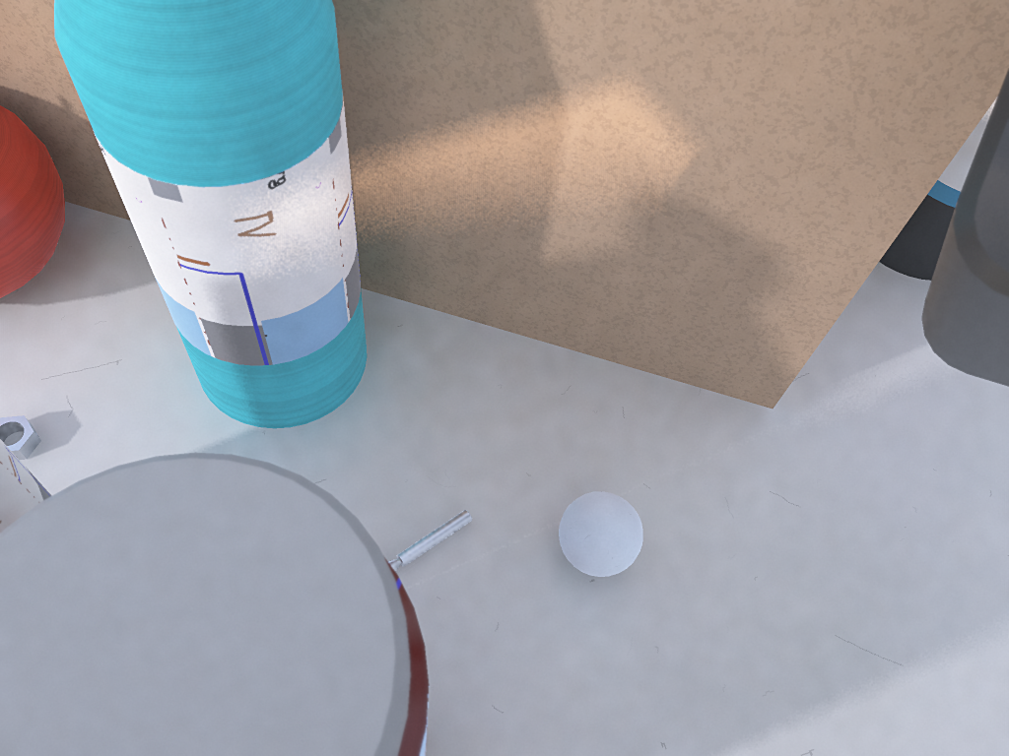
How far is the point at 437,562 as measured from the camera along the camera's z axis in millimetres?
267

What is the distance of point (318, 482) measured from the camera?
0.911ft

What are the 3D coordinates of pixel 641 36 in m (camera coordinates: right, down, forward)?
(0.033, -0.083, 0.202)

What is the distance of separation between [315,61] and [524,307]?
13.7 cm

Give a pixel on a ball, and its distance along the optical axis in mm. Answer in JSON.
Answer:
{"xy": [600, 534], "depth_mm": 250}

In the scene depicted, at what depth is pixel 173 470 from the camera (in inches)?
5.15

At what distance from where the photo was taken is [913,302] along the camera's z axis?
34.2 centimetres

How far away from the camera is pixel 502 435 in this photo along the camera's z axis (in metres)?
0.293

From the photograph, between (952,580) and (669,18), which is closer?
(669,18)

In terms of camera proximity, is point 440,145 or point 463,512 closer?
point 440,145

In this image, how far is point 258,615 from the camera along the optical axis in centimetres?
12.0

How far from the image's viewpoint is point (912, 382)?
1.053 feet

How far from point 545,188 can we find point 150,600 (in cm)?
17.1

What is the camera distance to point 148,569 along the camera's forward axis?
0.122 metres

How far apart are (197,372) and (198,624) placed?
0.568ft

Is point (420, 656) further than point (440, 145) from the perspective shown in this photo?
No

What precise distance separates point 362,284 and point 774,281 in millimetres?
152

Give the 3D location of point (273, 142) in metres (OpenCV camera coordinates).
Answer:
(-0.052, -0.053, 0.186)
